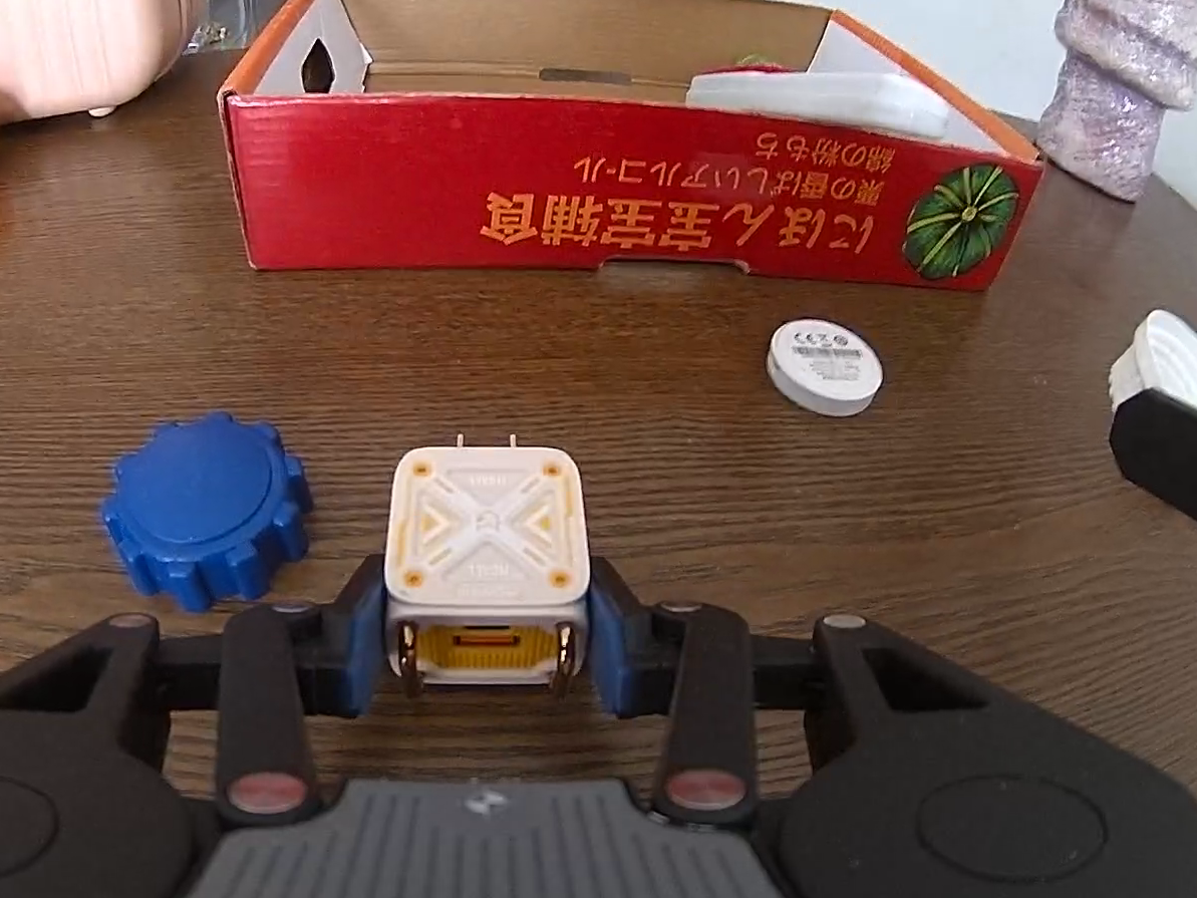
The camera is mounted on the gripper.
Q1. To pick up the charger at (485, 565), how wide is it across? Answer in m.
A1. 0.037 metres.

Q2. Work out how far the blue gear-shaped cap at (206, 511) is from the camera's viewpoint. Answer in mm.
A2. 168 millimetres.

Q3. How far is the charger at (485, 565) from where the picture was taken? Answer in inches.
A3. 5.2 inches.

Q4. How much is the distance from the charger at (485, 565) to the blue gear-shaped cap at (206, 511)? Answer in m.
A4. 0.075 metres.

